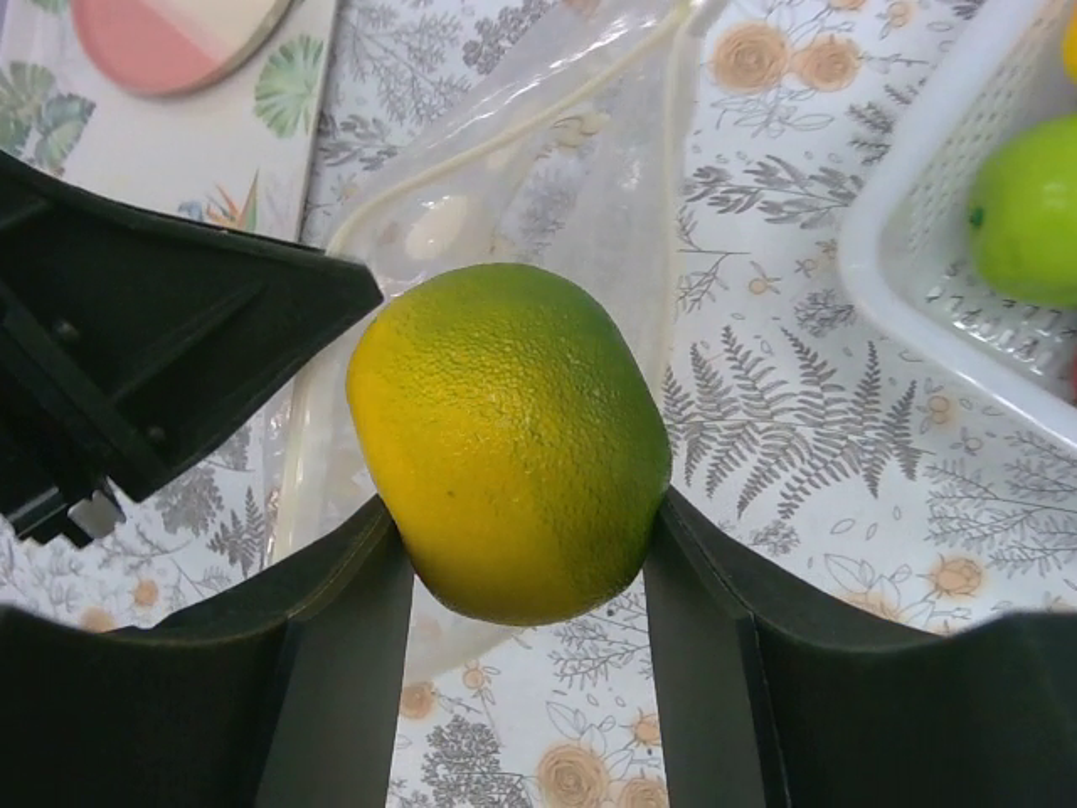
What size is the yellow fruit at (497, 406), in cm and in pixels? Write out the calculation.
Actual size ≈ 6.7 cm
Edge pixels: (436, 276), (592, 607)
Size in the image = √((592 − 436)² + (607 − 276)²) = 366 px
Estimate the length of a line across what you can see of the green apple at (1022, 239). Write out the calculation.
Actual size ≈ 6.7 cm
Edge pixels: (1022, 133), (1022, 300)
Size in the image = 300 − 133 = 167 px
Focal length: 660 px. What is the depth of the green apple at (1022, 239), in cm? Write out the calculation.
Distance from the camera = focal length × actual size ÷ size in the image = 660 × 6.7 ÷ 167 = 26.5 cm
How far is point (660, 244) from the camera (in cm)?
37.0
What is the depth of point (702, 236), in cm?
36.4
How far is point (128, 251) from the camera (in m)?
0.148
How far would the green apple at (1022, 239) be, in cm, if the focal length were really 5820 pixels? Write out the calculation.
Distance from the camera = focal length × actual size ÷ size in the image = 5820 × 6.7 ÷ 167 = 233.5 cm
